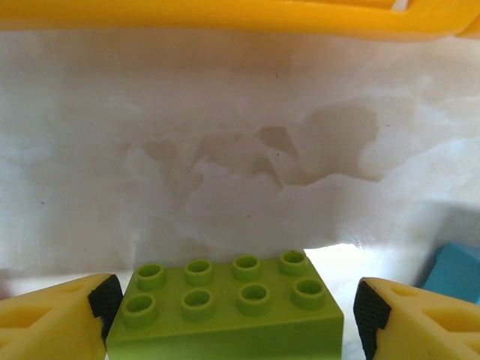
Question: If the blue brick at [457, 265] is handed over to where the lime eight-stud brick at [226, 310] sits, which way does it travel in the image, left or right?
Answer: left

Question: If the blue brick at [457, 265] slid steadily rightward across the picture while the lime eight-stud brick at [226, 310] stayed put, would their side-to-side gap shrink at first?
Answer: no

